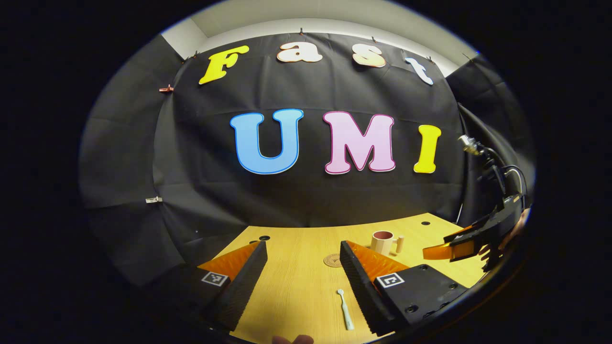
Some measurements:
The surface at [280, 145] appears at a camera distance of 0.640 m.
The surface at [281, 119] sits 0.616 m from the camera.
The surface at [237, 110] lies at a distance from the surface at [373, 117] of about 0.645 m.
